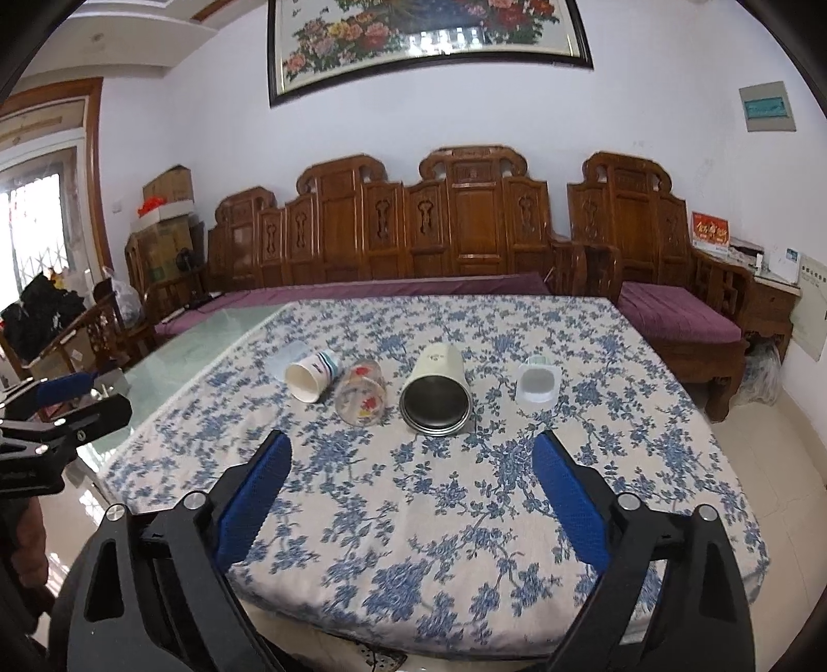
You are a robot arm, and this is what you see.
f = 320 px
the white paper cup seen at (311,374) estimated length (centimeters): 9.8
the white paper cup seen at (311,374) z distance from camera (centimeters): 47.5
